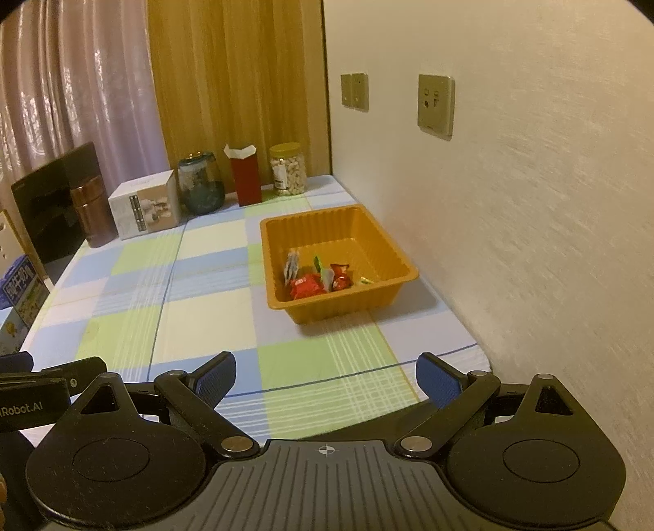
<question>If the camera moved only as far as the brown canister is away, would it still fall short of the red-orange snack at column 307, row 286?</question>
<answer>no</answer>
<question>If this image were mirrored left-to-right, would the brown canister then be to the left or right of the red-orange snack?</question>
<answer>right</answer>
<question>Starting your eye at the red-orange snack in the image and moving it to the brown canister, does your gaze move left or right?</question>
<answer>left</answer>
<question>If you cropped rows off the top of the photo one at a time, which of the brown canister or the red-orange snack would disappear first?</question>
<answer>the brown canister</answer>
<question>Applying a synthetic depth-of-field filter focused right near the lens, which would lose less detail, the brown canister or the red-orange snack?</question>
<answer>the red-orange snack</answer>
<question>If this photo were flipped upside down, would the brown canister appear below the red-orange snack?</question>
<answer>yes</answer>
